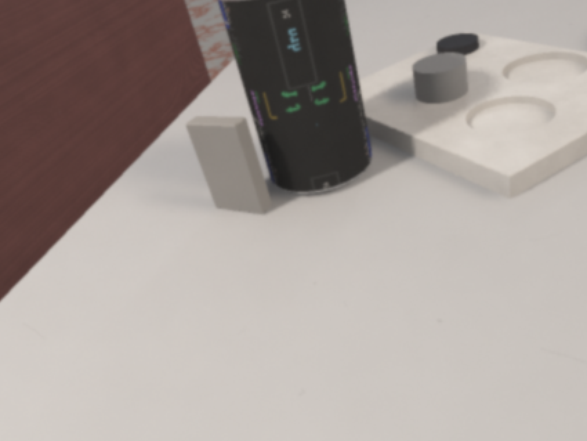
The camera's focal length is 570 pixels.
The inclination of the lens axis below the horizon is 32 deg.
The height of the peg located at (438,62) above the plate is 2.1 centimetres.
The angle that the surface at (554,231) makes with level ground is 0 deg.
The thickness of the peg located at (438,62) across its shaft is 3.5 centimetres.
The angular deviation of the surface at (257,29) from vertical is 0 deg.
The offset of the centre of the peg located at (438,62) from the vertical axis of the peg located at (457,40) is 7.9 centimetres.
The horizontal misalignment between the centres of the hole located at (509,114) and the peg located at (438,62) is 6.0 centimetres.
